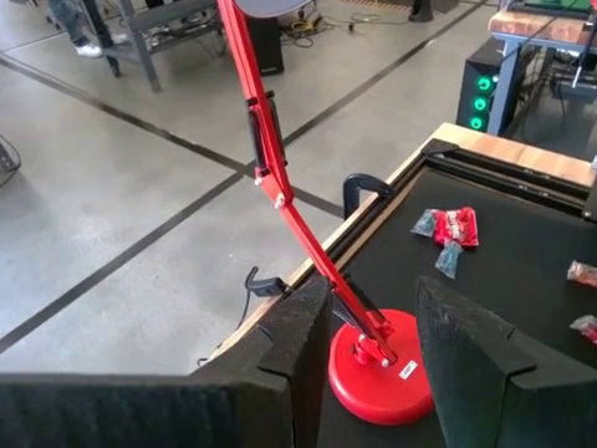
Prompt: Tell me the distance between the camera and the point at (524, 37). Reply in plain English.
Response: I'd say 4.7 ft.

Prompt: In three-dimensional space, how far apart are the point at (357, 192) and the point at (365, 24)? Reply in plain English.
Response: 13.2 ft or so.

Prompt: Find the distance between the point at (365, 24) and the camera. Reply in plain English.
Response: The point at (365, 24) sits about 13.7 ft away.

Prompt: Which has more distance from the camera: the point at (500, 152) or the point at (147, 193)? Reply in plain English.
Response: The point at (147, 193) is further.

